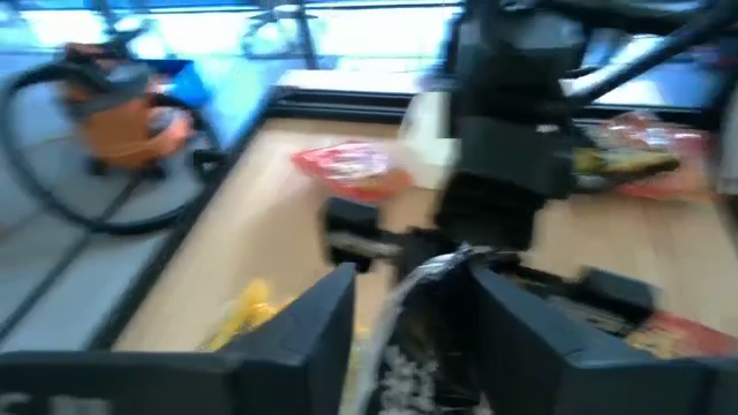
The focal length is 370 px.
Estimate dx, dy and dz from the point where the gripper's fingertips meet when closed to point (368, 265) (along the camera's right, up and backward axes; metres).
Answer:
(-0.013, -0.018, -0.144)

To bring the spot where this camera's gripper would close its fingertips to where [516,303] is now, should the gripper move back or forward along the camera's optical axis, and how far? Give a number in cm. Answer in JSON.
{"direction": "back", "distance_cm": 3.2}

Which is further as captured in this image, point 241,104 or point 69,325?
point 241,104

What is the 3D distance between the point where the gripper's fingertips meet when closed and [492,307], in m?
0.032

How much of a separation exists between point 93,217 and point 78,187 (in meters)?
0.294

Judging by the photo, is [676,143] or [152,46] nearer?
[676,143]

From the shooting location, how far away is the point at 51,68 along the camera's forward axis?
5.385ft

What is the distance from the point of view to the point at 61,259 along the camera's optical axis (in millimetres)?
1610

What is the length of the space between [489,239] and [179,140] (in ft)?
6.664

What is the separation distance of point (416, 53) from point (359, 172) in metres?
2.202

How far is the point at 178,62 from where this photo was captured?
2323mm

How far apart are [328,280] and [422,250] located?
11.3cm

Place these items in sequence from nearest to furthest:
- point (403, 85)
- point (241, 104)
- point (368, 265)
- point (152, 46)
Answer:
point (368, 265), point (403, 85), point (241, 104), point (152, 46)

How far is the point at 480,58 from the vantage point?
0.208 m

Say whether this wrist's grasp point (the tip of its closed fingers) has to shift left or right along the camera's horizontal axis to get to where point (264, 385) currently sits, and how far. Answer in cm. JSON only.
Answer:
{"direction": "left", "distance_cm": 2.2}

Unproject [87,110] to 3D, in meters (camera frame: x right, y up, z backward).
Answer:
(-1.275, 0.453, -1.649)

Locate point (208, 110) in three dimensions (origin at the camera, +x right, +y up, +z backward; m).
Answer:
(-1.005, 0.620, -2.272)

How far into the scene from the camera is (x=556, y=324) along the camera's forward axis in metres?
0.068

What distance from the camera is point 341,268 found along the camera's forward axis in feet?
0.331

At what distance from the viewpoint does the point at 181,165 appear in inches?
75.89

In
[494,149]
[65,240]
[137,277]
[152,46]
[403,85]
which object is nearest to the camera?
[494,149]

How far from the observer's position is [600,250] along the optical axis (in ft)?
1.509

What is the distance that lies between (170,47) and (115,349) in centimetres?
314.3

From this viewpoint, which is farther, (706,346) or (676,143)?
(676,143)

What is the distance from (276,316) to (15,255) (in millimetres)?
2242

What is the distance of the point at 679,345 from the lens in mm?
339

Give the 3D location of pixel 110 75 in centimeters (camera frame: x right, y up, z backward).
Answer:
(-119.7, 62.1, -168.5)
